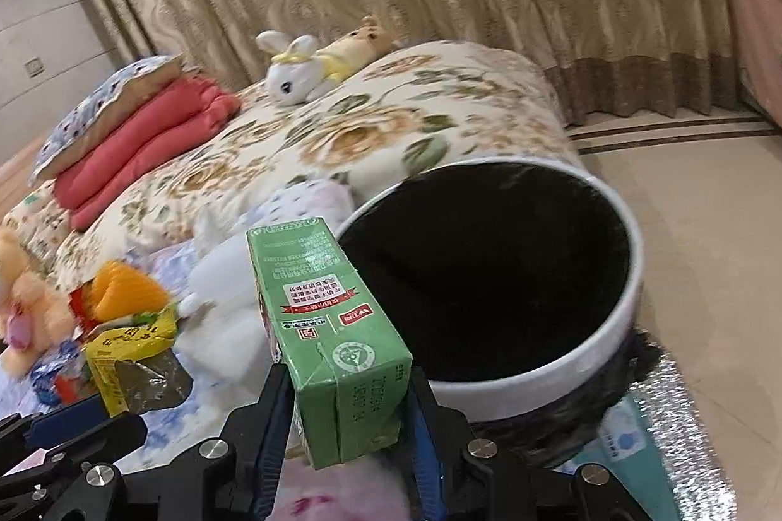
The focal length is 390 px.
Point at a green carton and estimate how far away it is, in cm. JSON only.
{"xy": [329, 340], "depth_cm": 10.2}
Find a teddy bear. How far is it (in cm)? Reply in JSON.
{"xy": [14, 296], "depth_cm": 43.1}
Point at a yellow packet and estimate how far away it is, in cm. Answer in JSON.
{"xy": [132, 352], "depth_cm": 15.4}
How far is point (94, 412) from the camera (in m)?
0.18
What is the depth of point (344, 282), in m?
0.12
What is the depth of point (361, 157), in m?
0.47
